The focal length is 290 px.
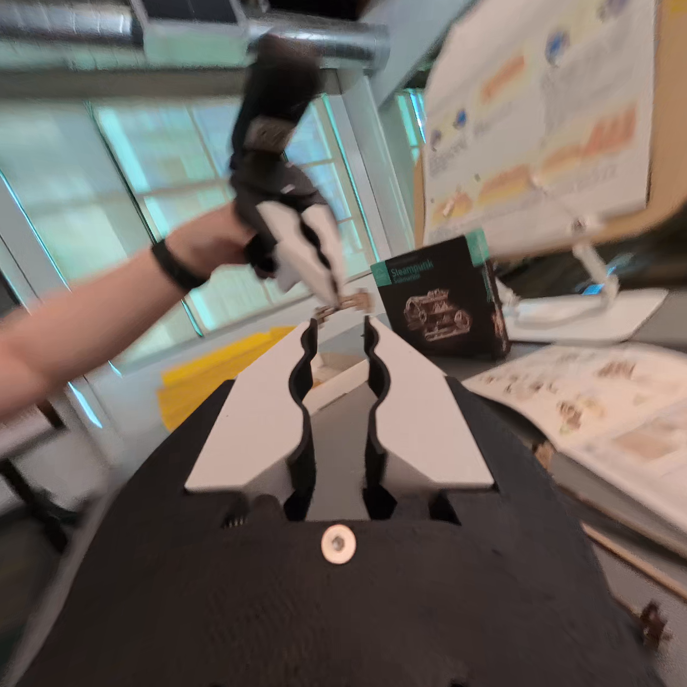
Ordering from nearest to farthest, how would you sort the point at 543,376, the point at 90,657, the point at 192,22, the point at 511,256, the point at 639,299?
1. the point at 90,657
2. the point at 543,376
3. the point at 511,256
4. the point at 639,299
5. the point at 192,22

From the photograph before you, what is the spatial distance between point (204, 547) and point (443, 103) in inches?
24.20

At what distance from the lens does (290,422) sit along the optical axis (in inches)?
3.08

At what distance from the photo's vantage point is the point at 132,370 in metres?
2.45

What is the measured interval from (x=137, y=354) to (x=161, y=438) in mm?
2397

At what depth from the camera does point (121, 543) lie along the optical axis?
0.05 m

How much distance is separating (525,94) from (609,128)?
118mm

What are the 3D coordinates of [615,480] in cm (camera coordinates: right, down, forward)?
(17.6, 8.9, 18.6)

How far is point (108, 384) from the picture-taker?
7.766 feet

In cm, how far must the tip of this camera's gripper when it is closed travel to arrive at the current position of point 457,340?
31.8

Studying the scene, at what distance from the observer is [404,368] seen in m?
0.10

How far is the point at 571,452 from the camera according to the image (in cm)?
21.5

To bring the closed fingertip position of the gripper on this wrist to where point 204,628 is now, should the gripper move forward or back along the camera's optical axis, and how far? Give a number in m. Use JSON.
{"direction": "back", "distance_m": 0.112}

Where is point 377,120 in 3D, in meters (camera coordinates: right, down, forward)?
(0.363, -2.371, 3.063)

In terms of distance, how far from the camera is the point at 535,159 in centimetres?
34.7

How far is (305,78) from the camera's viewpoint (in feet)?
0.65

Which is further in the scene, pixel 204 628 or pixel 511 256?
pixel 511 256

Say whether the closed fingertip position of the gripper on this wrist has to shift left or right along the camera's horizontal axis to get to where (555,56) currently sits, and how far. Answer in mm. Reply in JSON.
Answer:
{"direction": "right", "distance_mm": 238}

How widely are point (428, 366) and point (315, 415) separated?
1.124 ft

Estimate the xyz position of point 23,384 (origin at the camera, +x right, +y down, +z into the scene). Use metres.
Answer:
(-0.329, 0.042, 0.296)

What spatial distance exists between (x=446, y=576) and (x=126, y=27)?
298.3cm

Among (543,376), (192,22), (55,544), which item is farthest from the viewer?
(192,22)

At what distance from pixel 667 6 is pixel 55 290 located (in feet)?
10.41

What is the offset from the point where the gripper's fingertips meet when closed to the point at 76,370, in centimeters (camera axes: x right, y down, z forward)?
(-29.1, 4.2, 16.3)

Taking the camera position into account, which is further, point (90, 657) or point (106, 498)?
point (106, 498)

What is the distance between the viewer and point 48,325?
29.1 cm

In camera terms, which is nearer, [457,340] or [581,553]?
[581,553]
